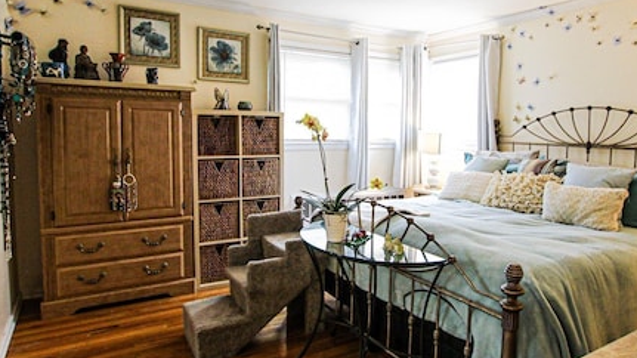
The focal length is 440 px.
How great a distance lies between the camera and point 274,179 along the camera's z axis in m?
4.22

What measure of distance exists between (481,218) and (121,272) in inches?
108

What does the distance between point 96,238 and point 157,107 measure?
1088 millimetres

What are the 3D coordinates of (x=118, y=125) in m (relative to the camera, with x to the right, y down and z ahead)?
(-1.50, -0.42, 3.55)

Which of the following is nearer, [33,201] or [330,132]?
[33,201]

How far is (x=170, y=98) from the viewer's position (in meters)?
3.69

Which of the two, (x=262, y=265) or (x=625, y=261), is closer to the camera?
(x=625, y=261)

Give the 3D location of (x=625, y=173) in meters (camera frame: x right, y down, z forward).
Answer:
(2.04, -0.03, 2.70)

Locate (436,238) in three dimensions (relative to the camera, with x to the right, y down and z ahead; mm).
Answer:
(643, 322, 2335)

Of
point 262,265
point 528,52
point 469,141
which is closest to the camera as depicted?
point 262,265

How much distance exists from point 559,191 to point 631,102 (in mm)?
1203

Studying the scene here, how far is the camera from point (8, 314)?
125 inches

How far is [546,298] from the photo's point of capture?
5.60ft

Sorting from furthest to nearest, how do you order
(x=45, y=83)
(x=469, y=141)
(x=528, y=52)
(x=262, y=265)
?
(x=469, y=141) > (x=528, y=52) > (x=45, y=83) > (x=262, y=265)

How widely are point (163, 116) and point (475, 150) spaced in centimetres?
309

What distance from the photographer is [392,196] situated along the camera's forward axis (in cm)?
481

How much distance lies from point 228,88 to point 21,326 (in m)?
2.44

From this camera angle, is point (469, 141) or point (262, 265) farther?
point (469, 141)

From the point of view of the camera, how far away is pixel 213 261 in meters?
4.03

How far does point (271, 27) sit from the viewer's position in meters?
4.35

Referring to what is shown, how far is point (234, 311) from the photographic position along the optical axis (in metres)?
2.88

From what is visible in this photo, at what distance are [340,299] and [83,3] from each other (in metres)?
3.15

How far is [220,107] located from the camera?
4177mm
